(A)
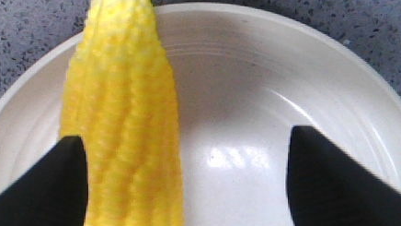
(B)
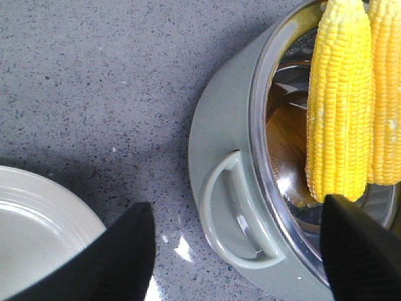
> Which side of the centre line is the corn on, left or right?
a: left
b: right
b: right
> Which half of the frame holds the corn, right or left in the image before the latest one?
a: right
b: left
b: left
